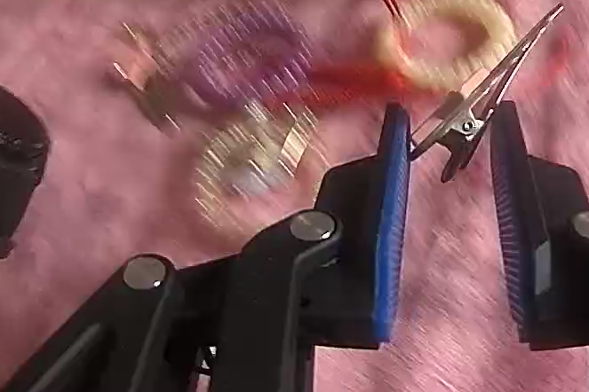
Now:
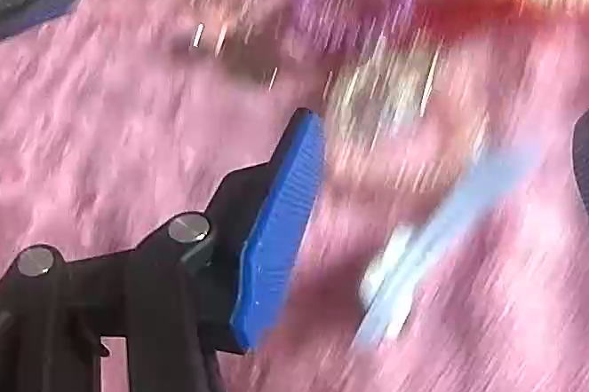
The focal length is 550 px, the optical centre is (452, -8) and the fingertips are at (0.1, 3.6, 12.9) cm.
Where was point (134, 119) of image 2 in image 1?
[61, 138]
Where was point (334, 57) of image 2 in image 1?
[225, 110]
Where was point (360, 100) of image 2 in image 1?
[234, 156]
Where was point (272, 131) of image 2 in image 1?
[165, 175]
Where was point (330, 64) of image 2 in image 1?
[219, 117]
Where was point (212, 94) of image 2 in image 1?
[125, 129]
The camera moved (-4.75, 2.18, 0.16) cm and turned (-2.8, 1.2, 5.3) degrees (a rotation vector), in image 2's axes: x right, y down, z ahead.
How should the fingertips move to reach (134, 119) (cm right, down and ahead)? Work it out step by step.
Same point in image 1: (61, 138)
Lens distortion: too large to triangulate
Depth ≈ 20.2 cm
Right of the camera ≈ -13.6 cm
Down from the camera ≈ 5.5 cm
Offset = (right, down, depth) − fingertips = (-13.6, 5.5, 20.2) − (0.1, 3.6, 12.9) = (-13.7, 1.9, 7.3) cm
If I closed now, would that point be between the fingertips? no
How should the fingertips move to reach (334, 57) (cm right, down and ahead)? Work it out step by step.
Same point in image 1: (225, 110)
Lens distortion: too large to triangulate
Depth ≈ 20.9 cm
Right of the camera = (x − centre x) × depth / focal length = (334 − 452) × 20.9 / 550 = -4.5 cm
Down from the camera = (y − centre y) × depth / focal length = (57 − (-8)) × 20.9 / 550 = 2.5 cm
Offset = (right, down, depth) − fingertips = (-4.5, 2.5, 20.9) − (0.1, 3.6, 12.9) = (-4.6, -1.1, 8.0) cm
If I closed now, would that point be between the fingertips? no
